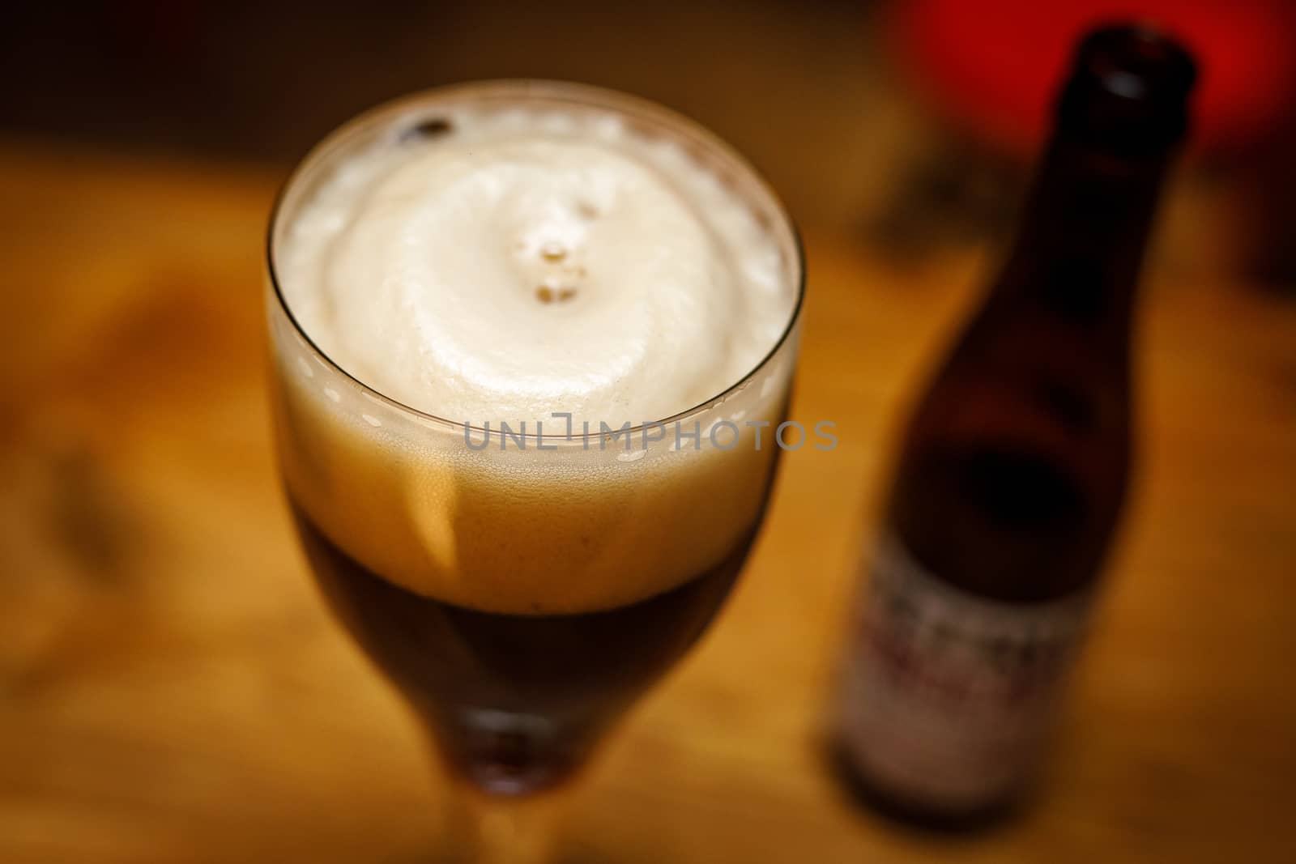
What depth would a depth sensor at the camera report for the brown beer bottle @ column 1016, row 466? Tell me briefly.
Measured from the camera, the brown beer bottle @ column 1016, row 466 is 42.4 cm away.
